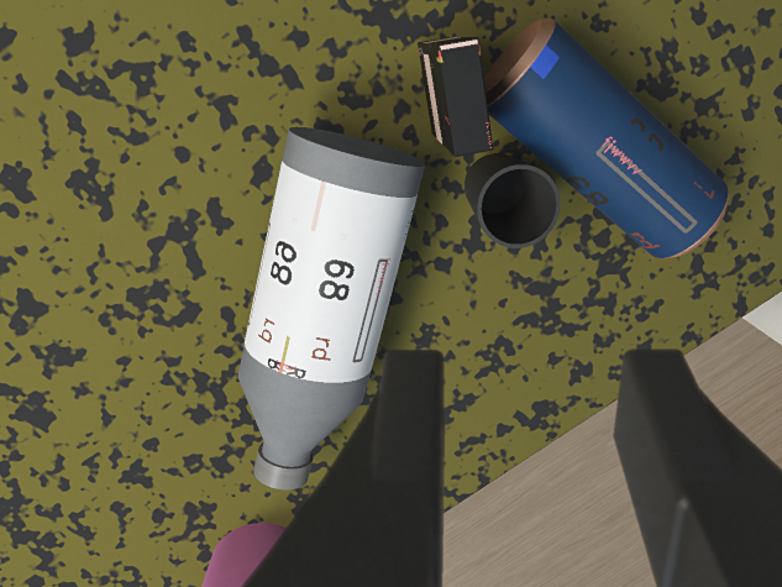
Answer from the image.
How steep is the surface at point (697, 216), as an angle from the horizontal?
~2°.
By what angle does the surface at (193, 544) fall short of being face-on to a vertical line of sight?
~0°.
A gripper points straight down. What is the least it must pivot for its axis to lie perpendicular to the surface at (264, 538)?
~87°.
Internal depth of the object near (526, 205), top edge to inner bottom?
~2 inches.
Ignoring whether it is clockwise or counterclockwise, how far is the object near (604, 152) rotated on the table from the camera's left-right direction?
~38°.
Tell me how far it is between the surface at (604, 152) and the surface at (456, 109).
~3 inches.
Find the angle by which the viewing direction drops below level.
~71°.
